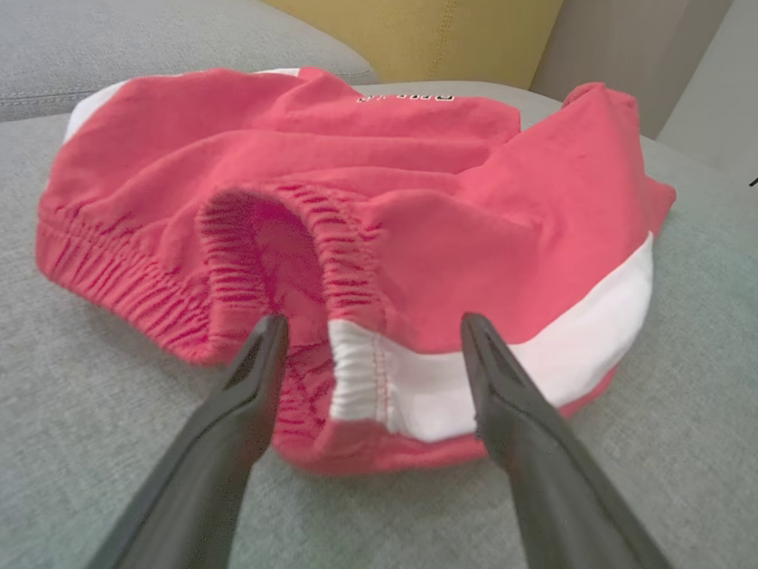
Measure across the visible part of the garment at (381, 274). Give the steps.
True size ≈ 20.0 cm
Edge pixels: (36, 256), (651, 289)
Size in pixels = √((651 - 36)² + (289 - 256)²) = 616 px
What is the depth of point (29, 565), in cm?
8.6
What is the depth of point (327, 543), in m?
0.102
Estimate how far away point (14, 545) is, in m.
0.088
